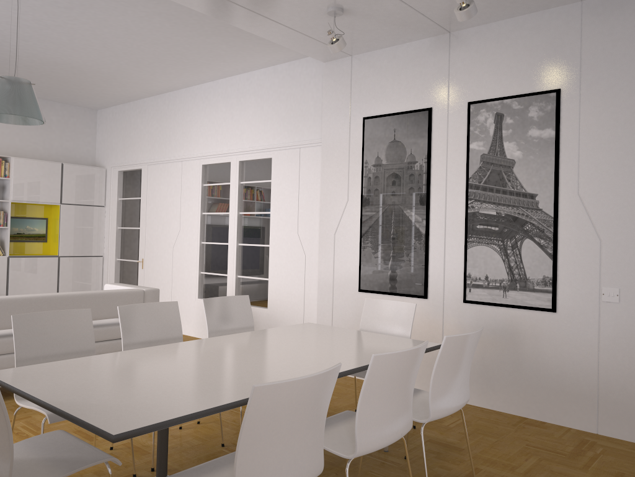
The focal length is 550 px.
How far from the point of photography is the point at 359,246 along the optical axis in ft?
18.4

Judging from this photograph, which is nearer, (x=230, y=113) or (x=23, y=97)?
(x=23, y=97)

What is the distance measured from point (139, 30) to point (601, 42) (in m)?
4.33

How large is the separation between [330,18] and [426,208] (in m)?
1.91

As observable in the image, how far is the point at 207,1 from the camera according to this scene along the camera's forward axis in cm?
450

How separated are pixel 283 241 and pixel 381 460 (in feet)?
11.1

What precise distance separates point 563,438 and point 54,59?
6.74 m

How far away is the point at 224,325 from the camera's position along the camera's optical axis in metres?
4.31

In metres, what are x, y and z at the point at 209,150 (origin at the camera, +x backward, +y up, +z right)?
(-7.48, 1.04, -1.46)

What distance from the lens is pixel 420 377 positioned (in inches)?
202

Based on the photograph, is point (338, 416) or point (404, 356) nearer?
point (404, 356)

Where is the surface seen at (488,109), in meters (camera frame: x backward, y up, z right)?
(-4.75, 1.02, 1.48)

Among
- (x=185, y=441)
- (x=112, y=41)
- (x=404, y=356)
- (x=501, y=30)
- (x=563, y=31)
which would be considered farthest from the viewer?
(x=112, y=41)

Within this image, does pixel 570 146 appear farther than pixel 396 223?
No

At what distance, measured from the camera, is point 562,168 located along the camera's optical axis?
4362 mm

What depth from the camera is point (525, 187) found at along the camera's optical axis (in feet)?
14.9

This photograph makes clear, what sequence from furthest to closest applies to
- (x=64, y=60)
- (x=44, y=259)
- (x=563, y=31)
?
(x=44, y=259), (x=64, y=60), (x=563, y=31)

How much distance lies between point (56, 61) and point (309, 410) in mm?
6343

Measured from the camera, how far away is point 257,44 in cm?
600

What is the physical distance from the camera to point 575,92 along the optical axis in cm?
432

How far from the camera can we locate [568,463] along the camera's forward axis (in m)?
3.57

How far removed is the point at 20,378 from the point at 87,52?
16.1ft

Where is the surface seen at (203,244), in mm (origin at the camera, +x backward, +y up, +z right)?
(-7578, -240, -1568)
